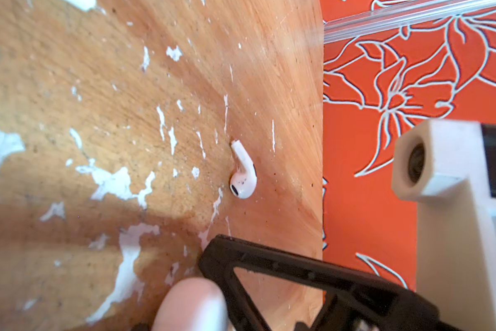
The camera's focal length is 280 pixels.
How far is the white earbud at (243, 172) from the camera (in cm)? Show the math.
Physical size ≈ 2.8 cm
Edges: (242, 198), (244, 148)
Size in pixels = √((244 − 242)² + (198 − 148)²) = 50 px
Distance from the camera = focal length × physical size ÷ size in pixels = 280 × 2.8 ÷ 50 = 15.7 cm
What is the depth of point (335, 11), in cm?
68.5
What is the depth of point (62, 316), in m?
0.073
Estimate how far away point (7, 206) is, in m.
0.062
